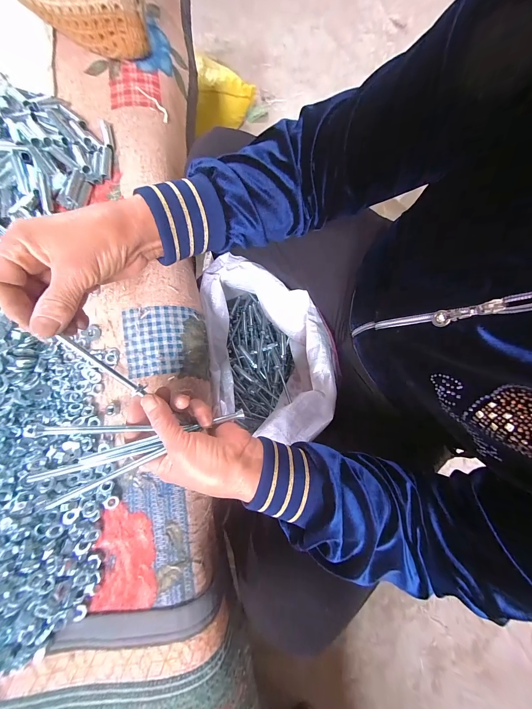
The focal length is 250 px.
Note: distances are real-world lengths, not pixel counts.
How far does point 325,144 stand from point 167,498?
38.9 centimetres

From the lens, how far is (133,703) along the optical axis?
23.1 cm

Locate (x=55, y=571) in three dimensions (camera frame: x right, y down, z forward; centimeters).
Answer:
(-20.3, 21.0, 24.3)

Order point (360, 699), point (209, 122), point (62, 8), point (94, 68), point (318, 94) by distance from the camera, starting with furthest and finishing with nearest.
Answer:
1. point (318, 94)
2. point (209, 122)
3. point (360, 699)
4. point (94, 68)
5. point (62, 8)

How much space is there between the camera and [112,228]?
19.5 cm

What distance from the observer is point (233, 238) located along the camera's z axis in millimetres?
262

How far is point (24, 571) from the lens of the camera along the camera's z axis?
0.769 feet

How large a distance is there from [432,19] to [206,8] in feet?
3.33

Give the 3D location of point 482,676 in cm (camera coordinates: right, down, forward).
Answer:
(55.0, 81.8, 64.0)

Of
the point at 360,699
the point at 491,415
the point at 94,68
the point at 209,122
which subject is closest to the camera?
the point at 491,415

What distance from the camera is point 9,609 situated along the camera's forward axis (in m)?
0.23

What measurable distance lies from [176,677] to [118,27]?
768 millimetres

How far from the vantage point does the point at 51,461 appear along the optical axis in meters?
0.26

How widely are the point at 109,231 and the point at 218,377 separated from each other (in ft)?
0.78

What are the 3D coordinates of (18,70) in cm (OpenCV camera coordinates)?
(-36.4, -41.9, 37.1)

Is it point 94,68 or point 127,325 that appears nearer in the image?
point 127,325

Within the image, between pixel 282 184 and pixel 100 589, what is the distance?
45.1cm

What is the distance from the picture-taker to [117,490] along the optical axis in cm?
27.2

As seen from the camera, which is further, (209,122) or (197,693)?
(209,122)

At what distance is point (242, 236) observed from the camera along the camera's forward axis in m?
0.26

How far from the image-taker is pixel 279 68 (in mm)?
1085

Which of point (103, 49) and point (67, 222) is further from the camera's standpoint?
point (103, 49)

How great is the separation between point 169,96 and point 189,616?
0.68m
